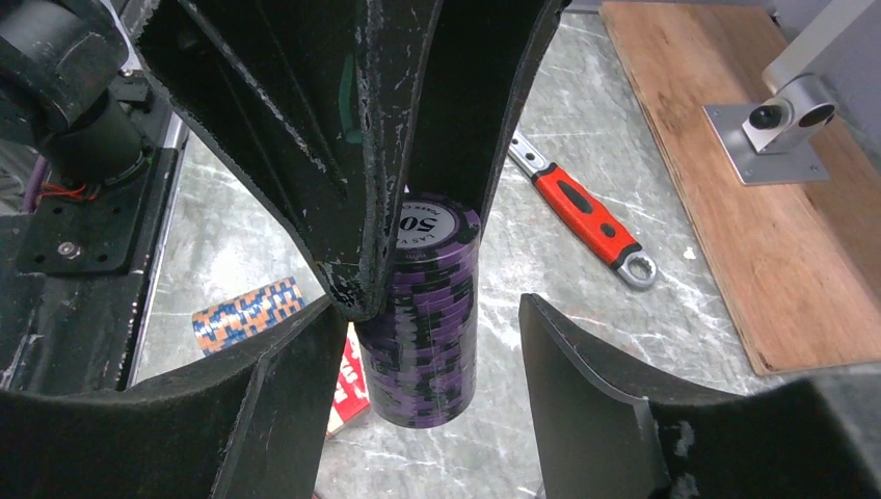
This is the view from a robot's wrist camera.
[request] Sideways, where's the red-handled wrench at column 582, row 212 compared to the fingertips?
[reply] 4.7 in to the right
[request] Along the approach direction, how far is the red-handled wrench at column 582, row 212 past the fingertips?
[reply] 7.4 in
